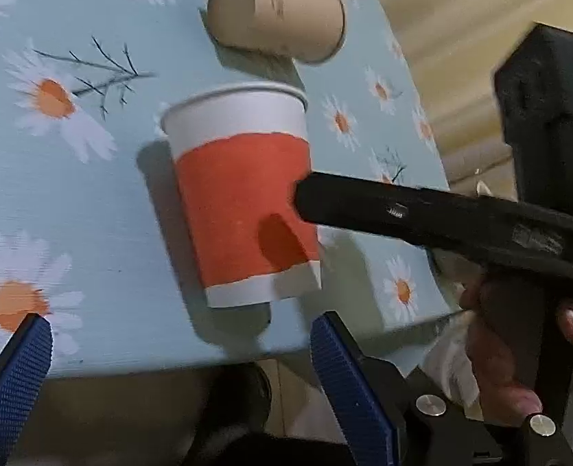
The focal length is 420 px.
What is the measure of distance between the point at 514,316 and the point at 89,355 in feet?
0.594

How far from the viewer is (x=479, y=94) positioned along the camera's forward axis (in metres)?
0.956

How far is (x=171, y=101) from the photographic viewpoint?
0.733 ft

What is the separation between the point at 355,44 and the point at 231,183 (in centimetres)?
35.9

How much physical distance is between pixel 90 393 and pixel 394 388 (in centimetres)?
55.6

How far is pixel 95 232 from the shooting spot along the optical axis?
169 millimetres

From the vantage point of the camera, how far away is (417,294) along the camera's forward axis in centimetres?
38.2

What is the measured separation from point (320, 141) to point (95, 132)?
0.187 m

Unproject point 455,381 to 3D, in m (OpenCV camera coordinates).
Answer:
(0.416, 0.345, 0.907)

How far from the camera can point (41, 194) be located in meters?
0.154

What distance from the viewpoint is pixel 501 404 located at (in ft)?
0.557

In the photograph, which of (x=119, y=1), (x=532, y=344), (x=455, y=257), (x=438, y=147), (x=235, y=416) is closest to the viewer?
(x=532, y=344)

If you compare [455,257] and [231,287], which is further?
[455,257]

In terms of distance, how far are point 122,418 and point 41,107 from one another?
521mm

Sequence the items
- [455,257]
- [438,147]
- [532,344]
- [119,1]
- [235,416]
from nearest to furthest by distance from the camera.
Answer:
[532,344], [119,1], [455,257], [235,416], [438,147]

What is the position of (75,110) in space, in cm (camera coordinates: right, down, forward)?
(-9.7, -5.8, 17.6)

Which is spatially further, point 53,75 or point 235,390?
point 235,390

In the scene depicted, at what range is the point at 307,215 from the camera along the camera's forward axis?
155mm

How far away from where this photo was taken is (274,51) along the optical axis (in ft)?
0.925

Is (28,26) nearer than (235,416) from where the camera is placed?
Yes

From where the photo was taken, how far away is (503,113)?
21.2 cm

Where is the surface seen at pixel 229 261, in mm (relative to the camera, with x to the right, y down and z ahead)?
(-23, 12, 173)

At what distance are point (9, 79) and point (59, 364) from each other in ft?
0.423
